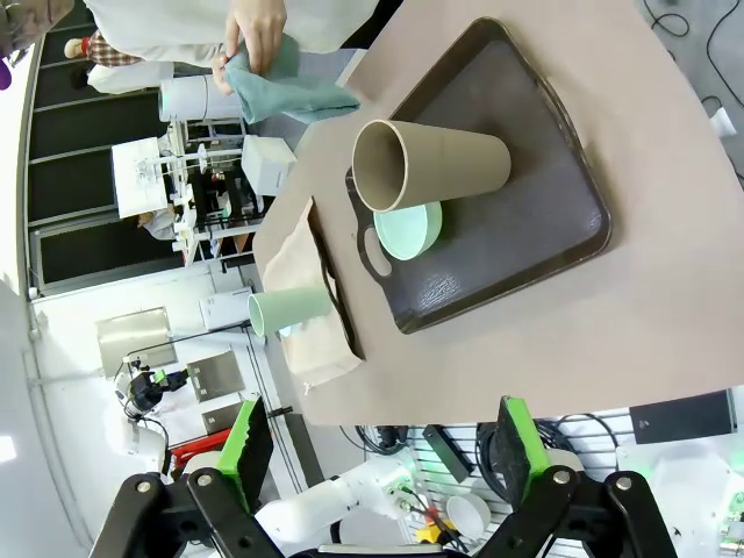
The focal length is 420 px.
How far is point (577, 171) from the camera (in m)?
0.376
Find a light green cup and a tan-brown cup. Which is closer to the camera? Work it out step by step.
Light green cup: pixel (274, 310), depth: about 78.3 cm
Tan-brown cup: pixel (460, 165), depth: about 38.3 cm
Compare the depths: 38.3 < 78.3
Closer: tan-brown cup
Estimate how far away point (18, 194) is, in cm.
332.2
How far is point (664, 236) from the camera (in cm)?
31.4
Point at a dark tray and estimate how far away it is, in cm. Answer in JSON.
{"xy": [505, 238], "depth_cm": 47.1}
